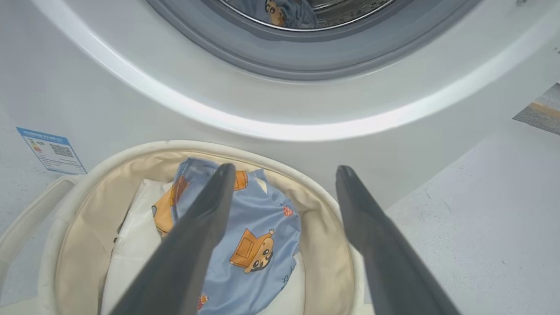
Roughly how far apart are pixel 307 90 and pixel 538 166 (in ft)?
3.859

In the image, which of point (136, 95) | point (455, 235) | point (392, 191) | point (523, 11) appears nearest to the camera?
point (523, 11)

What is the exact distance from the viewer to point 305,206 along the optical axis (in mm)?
376

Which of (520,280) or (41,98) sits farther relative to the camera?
(520,280)

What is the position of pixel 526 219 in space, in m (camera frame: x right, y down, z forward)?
(0.759, 0.193, 0.733)

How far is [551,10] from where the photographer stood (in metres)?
0.192

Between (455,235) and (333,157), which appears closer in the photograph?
(333,157)

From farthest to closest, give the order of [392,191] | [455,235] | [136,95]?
[455,235]
[392,191]
[136,95]

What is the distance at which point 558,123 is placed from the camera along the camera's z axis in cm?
114.5

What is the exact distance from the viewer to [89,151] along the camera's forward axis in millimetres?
396

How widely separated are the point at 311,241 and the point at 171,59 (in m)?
0.299

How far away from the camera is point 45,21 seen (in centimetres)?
22.1

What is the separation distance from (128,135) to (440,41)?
39.1 centimetres

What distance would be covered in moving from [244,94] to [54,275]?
0.826 ft

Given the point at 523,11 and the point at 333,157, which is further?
the point at 333,157

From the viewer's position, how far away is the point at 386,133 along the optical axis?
0.318 meters

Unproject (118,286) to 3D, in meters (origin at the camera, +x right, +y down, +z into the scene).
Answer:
(-0.200, 0.161, 0.327)

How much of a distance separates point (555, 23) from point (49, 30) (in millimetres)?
459

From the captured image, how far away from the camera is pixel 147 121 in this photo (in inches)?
12.76

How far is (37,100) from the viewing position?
0.313 metres

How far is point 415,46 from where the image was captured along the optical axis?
239 millimetres

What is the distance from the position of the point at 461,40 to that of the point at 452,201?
610 mm

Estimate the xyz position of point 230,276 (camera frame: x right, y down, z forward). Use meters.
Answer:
(-0.057, 0.137, 0.301)
